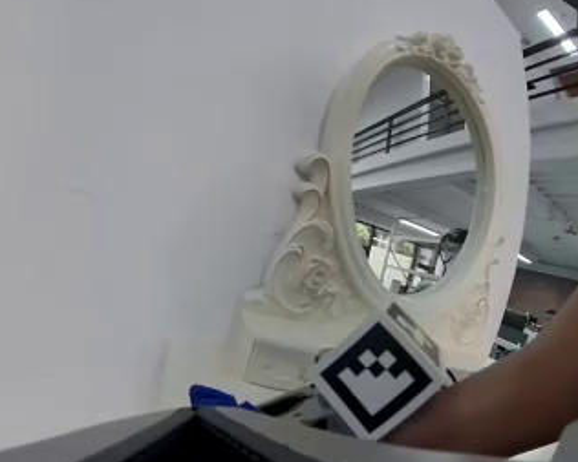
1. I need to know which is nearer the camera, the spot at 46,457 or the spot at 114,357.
spot at 46,457
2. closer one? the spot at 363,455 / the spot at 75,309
spot at 363,455
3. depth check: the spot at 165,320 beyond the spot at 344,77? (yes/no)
no
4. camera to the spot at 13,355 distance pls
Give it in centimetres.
36.5
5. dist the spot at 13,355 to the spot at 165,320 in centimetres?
38.0
